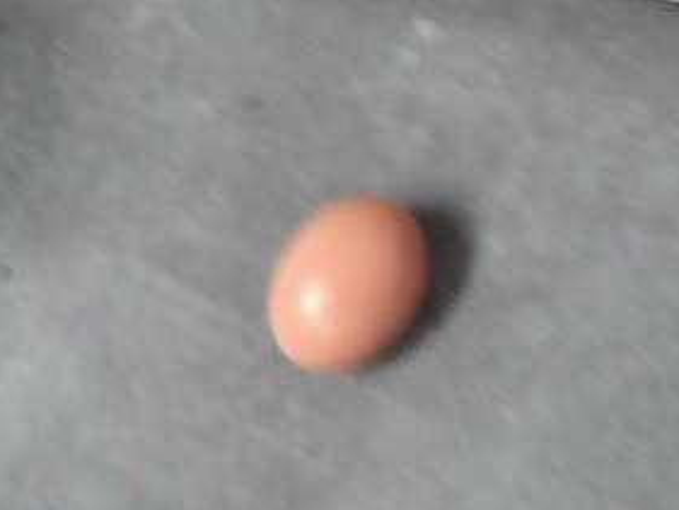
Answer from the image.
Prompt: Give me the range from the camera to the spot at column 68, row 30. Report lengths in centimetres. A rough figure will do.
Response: 47

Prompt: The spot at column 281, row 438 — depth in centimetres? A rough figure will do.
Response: 36

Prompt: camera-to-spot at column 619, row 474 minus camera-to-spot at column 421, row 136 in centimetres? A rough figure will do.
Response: -7

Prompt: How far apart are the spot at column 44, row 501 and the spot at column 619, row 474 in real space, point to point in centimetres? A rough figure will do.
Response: 20

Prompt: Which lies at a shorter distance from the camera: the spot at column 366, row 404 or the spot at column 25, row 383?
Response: spot at column 366, row 404

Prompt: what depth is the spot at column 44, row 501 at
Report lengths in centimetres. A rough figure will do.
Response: 38

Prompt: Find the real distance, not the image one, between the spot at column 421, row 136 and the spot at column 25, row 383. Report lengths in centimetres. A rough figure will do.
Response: 17

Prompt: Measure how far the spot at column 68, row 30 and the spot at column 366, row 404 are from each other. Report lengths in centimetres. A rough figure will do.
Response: 23

